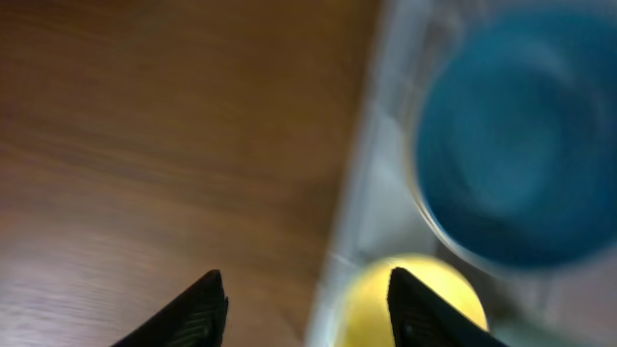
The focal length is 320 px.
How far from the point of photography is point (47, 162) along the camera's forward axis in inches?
11.34

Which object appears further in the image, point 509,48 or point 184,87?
point 184,87

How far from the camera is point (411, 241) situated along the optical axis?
11.96 inches

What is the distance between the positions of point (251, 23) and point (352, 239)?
8.87 inches

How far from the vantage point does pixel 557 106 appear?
0.276 meters

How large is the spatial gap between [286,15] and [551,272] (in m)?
0.310

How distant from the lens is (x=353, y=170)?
0.987ft

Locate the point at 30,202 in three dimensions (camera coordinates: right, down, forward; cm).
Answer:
(-25.6, 2.6, 28.8)

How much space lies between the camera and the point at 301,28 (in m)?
0.296

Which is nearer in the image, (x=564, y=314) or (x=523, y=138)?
(x=523, y=138)

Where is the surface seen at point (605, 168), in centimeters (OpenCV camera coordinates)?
(25.1, -0.4, 26.1)

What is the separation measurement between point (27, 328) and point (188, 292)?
0.335 m

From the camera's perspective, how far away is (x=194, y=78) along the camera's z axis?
29.3 centimetres

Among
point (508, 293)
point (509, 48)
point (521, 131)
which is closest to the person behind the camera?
point (509, 48)

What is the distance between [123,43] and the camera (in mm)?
289

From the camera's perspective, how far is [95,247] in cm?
29.2

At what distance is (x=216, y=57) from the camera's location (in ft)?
0.962

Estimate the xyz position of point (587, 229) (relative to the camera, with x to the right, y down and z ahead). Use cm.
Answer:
(22.9, 4.6, 25.3)

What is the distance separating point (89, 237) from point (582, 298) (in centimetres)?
48.8

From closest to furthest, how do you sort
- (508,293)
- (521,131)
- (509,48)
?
(509,48) → (521,131) → (508,293)

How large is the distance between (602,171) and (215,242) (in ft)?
1.133

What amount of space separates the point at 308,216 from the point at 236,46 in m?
0.174

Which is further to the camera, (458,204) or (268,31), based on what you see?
(268,31)
